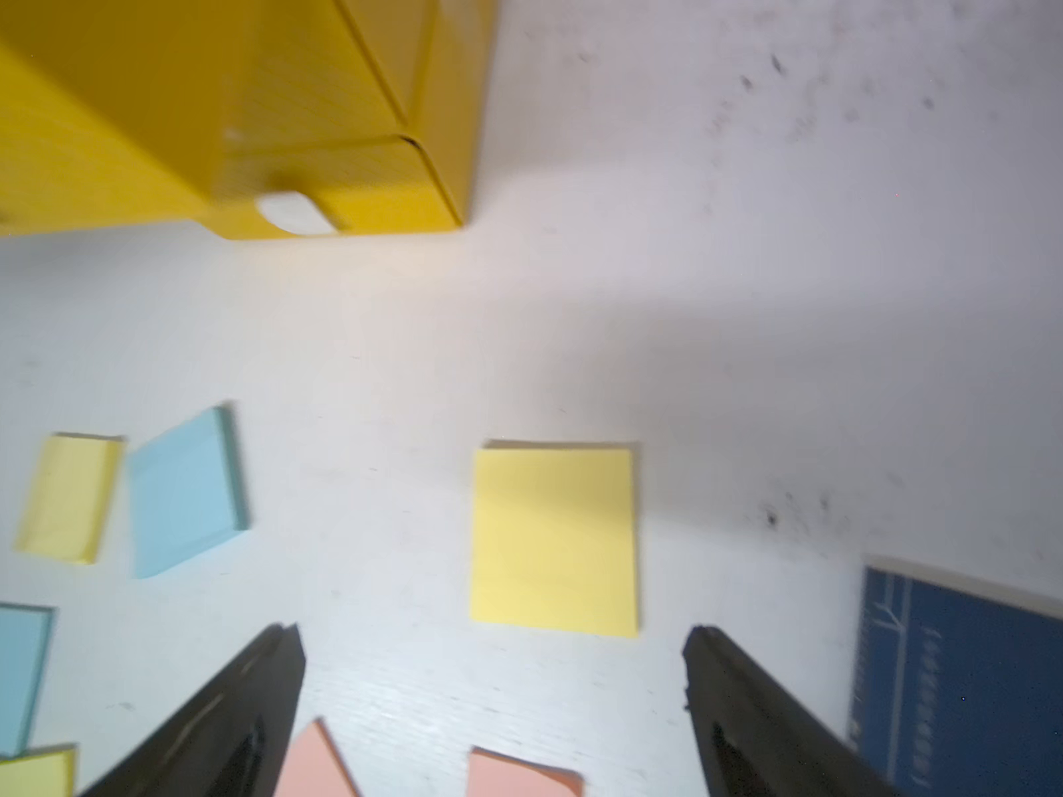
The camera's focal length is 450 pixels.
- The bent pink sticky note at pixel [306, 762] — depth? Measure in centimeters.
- It's 22.3 cm away.
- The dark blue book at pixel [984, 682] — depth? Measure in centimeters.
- It's 15.7 cm away.
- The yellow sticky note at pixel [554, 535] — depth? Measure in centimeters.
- It's 21.5 cm away.
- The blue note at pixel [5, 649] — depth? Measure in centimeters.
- It's 29.4 cm away.
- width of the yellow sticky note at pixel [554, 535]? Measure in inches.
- I'd put it at 3.0 in.
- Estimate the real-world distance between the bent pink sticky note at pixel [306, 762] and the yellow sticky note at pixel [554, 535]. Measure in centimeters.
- Best guess: 16.4 cm.
